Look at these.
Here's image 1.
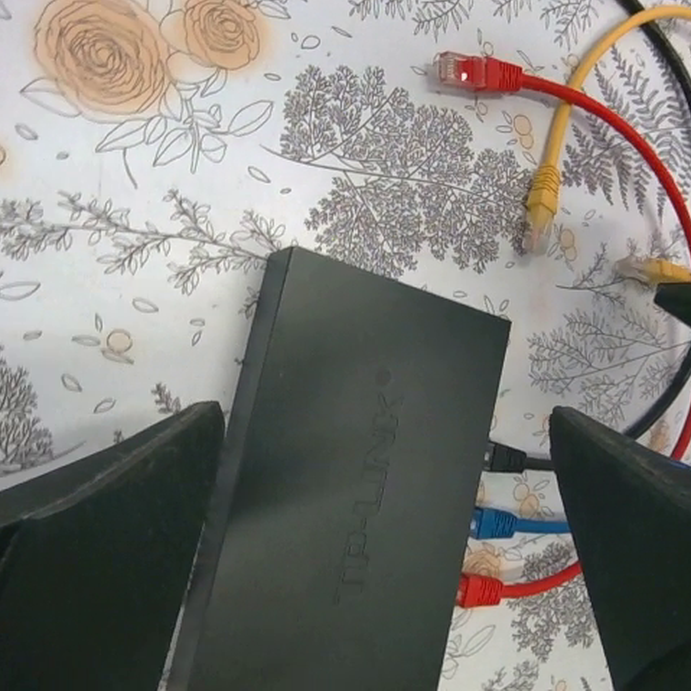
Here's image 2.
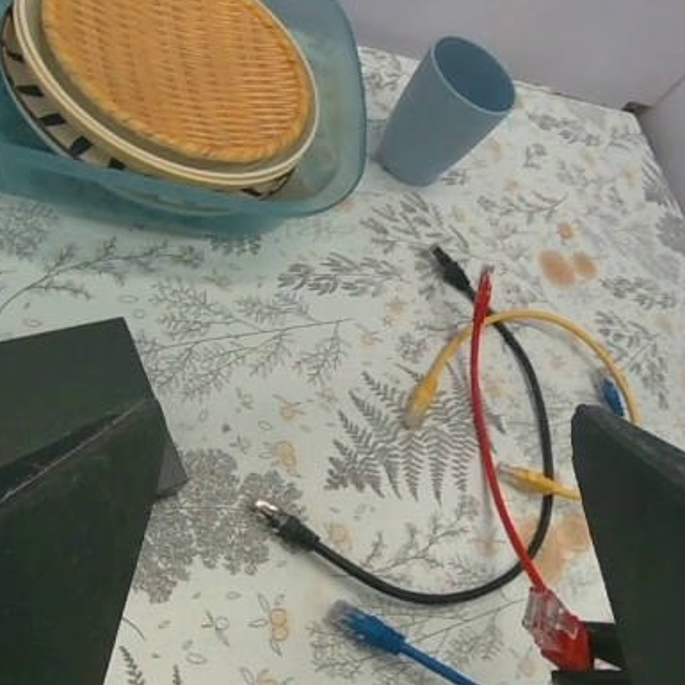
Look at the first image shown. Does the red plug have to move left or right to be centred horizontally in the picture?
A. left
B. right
A.
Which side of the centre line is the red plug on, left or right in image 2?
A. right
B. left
A.
